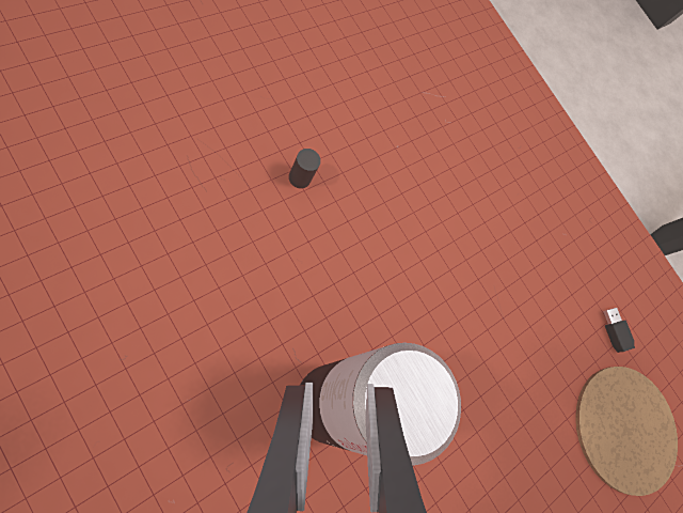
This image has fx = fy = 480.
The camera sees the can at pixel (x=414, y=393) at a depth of 8.4 in.
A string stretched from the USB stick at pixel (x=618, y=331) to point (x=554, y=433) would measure 4.3 in.
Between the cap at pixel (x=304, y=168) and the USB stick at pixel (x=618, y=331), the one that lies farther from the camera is the USB stick.
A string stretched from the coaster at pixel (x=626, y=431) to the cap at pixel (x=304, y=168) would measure 13.3 in.
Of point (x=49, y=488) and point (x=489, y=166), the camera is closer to point (x=49, y=488).
